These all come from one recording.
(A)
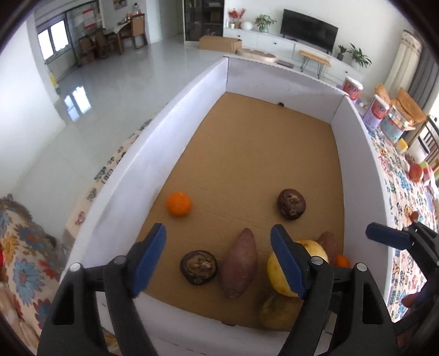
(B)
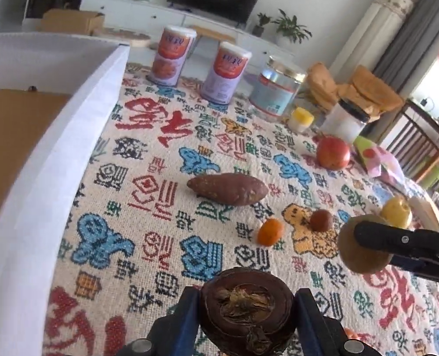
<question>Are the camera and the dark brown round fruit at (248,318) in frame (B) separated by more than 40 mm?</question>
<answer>yes</answer>
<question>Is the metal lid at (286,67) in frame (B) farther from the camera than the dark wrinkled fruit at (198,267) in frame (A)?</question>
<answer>yes</answer>
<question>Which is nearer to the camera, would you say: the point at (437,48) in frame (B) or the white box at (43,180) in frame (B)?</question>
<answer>the white box at (43,180) in frame (B)</answer>
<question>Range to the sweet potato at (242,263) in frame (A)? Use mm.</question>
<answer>about 157 mm</answer>
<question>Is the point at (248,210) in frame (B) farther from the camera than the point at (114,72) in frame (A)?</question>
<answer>no</answer>
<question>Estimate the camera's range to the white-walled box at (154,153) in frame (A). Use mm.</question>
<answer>about 183 mm</answer>
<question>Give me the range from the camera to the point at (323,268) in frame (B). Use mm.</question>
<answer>about 303 mm</answer>
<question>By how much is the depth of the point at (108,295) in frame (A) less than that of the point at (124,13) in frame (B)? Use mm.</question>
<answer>2306 mm</answer>
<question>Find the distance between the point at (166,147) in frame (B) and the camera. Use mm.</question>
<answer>about 373 mm</answer>
